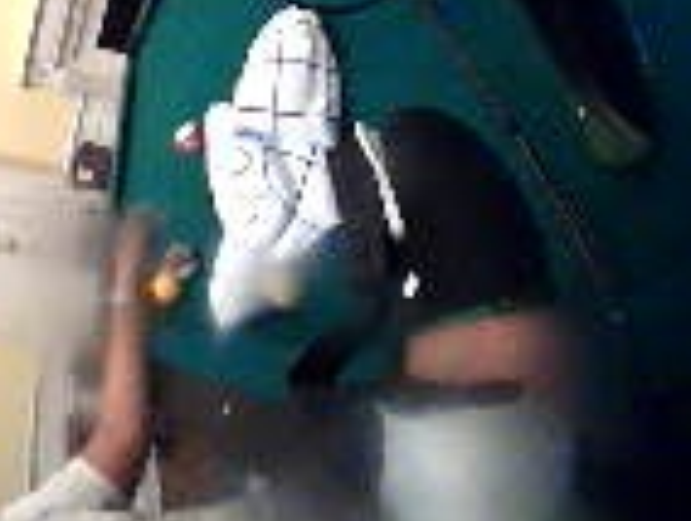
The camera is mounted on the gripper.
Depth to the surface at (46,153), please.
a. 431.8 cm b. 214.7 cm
b. 214.7 cm
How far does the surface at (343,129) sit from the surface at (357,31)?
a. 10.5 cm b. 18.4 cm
a. 10.5 cm
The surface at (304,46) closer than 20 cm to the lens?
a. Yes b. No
b. No
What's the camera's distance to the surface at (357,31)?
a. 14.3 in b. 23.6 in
a. 14.3 in
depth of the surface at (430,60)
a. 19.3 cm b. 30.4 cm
b. 30.4 cm
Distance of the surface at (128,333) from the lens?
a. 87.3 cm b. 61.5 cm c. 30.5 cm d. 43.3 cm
b. 61.5 cm
